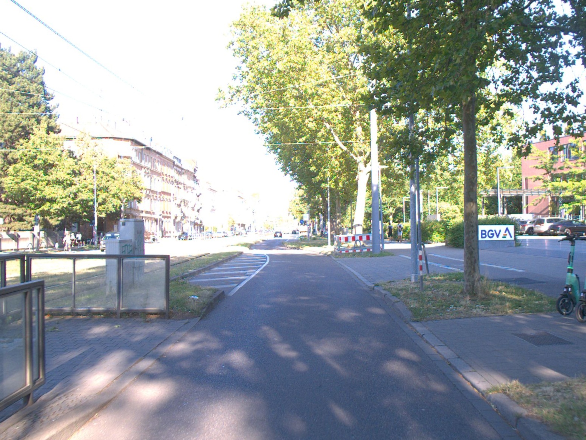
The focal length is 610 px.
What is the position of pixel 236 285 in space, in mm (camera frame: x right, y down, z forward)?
(-1409, 1555, 15391)

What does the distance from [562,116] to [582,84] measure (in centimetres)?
121

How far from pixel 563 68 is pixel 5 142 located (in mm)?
63606

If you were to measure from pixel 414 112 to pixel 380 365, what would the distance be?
886cm

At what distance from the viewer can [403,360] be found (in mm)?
6714

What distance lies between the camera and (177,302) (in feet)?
33.9

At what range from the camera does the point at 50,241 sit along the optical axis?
68559mm

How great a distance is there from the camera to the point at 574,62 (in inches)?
446

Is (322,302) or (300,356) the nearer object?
(300,356)

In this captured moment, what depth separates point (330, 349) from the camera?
7.28 meters

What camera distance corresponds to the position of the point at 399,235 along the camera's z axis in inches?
2173

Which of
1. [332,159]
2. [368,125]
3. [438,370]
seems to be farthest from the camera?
[332,159]

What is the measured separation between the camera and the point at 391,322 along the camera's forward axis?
9377 mm

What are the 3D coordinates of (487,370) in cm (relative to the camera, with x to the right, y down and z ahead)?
(201, 148, 625)

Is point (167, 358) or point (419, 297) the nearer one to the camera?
point (167, 358)

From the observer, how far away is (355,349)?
735cm

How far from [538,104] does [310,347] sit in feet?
28.4

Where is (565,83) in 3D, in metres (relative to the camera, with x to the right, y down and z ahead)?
(5.14, -2.45, 11.29)

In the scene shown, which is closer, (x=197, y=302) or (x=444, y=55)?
(x=444, y=55)

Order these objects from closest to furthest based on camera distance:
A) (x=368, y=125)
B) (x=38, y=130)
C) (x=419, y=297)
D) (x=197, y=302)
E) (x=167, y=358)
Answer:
1. (x=167, y=358)
2. (x=197, y=302)
3. (x=419, y=297)
4. (x=368, y=125)
5. (x=38, y=130)

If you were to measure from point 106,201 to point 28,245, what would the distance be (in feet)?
35.7

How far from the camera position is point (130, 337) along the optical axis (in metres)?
8.05

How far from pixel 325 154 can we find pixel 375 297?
1212 inches
